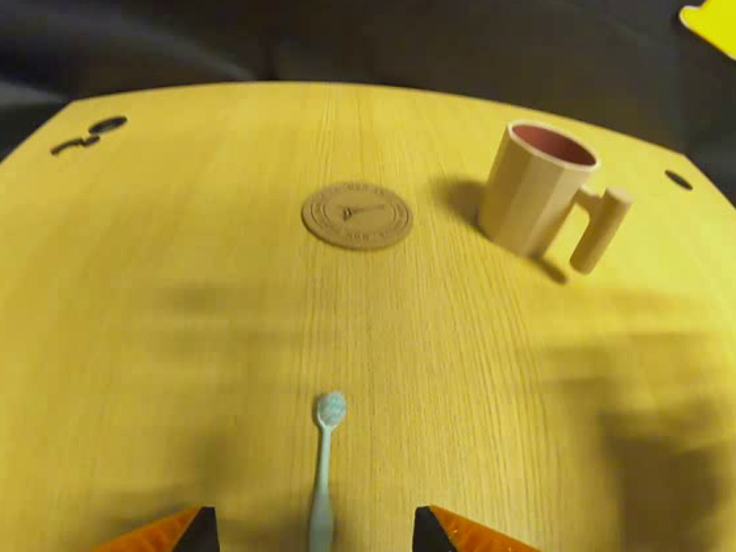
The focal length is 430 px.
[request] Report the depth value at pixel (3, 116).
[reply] 426 millimeters
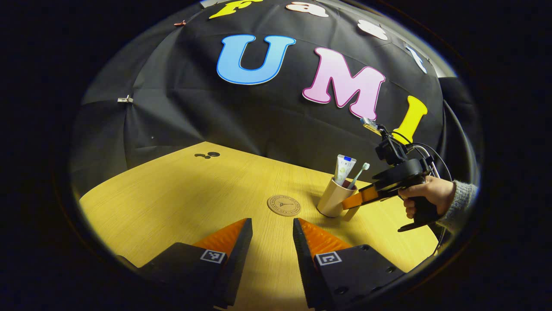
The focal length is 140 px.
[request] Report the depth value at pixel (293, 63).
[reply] 422 millimeters
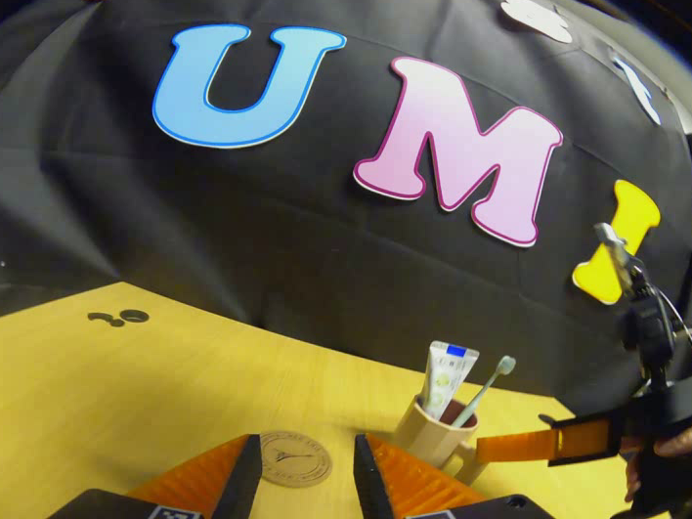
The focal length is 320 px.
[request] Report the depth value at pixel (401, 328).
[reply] 562 millimeters
